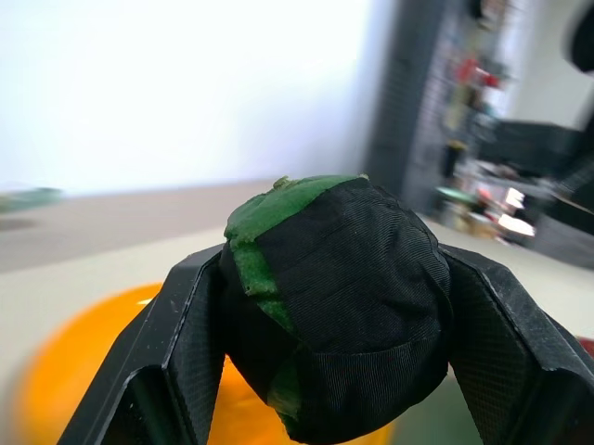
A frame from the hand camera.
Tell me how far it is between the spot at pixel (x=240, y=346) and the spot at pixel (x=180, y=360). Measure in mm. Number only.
16
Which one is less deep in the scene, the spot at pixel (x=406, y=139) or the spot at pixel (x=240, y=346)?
spot at pixel (x=240, y=346)
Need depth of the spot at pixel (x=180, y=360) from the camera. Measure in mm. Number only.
62
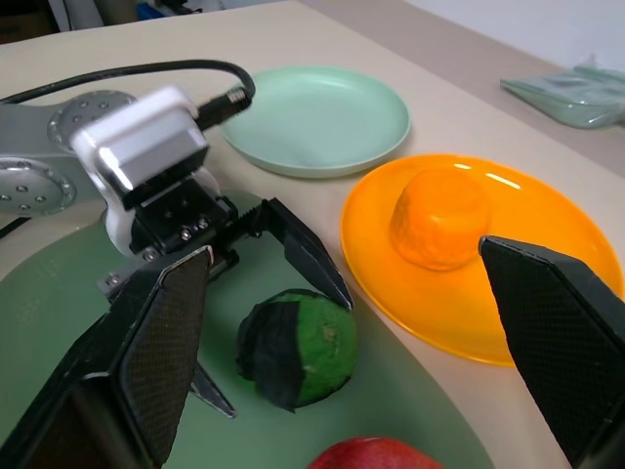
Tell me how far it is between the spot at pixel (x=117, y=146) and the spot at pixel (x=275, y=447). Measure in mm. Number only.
161
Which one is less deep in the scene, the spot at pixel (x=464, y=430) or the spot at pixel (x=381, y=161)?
spot at pixel (x=464, y=430)
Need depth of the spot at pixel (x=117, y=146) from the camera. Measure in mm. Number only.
145
